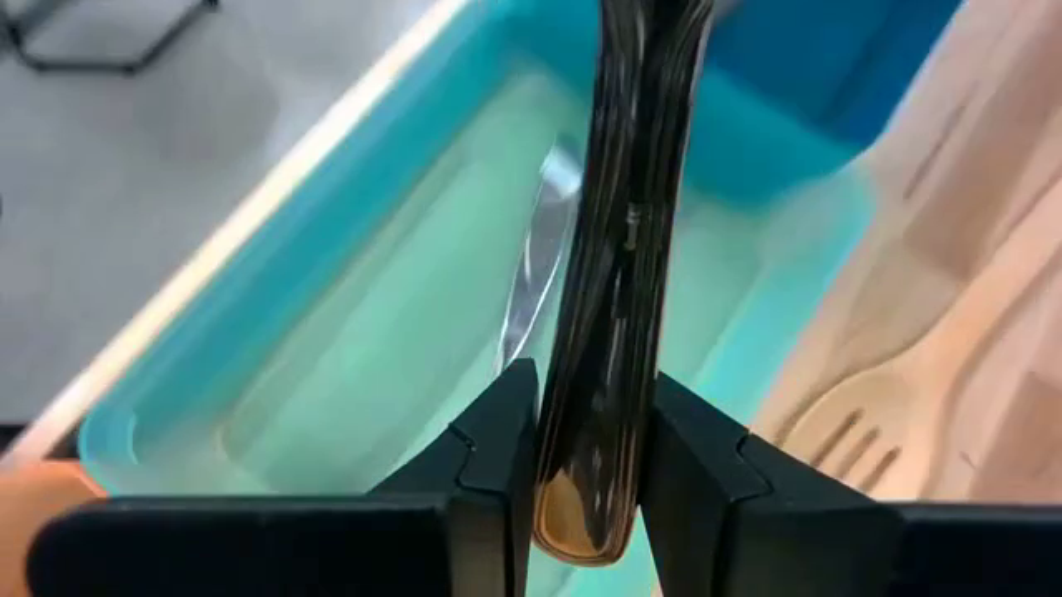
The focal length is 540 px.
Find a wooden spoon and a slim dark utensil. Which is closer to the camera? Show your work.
Wooden spoon: at (865, 436), depth ~ 25.0 cm
Slim dark utensil: at (654, 30), depth ~ 7.9 cm
Depths: 7.9 < 25.0
Answer: slim dark utensil
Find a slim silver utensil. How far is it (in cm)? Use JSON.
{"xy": [551, 226], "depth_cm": 26.8}
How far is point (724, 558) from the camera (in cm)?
6.3
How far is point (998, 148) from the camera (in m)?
0.296
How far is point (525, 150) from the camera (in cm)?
28.0
